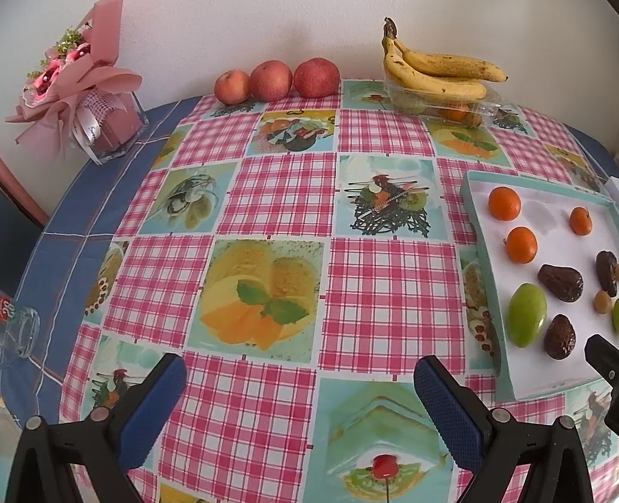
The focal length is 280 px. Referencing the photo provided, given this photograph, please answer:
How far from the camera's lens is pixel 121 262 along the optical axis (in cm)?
28.7

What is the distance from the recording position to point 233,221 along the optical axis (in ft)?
0.96

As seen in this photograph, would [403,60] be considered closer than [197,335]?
No

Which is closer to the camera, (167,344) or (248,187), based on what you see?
(167,344)

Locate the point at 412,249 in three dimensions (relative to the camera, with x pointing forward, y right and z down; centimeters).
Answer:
(24.9, 9.8, -0.3)

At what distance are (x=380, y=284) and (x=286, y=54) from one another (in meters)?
0.47

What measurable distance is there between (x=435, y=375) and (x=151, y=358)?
0.25m

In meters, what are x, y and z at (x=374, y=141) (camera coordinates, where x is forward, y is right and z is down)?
(0.332, 0.085, -0.144)

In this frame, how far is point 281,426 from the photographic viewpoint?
0.585 ft

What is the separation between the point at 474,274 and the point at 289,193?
0.701 ft

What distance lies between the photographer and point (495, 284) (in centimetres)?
18.7

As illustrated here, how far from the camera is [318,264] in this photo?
0.831ft

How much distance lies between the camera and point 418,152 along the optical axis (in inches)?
12.33

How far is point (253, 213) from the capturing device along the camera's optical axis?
0.30 m

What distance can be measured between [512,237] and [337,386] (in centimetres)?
21.5

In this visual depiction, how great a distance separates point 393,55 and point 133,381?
0.52 metres

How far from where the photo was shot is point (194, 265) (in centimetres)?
26.9

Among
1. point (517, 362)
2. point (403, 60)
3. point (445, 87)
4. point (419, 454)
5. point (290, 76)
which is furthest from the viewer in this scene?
point (290, 76)

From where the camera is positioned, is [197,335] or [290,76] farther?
[290,76]

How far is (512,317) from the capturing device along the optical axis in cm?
18.0

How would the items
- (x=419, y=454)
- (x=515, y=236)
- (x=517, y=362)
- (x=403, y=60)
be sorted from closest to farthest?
(x=419, y=454)
(x=517, y=362)
(x=515, y=236)
(x=403, y=60)

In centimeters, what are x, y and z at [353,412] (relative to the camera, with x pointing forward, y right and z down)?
(18.0, 3.4, 12.0)

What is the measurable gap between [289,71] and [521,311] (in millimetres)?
479
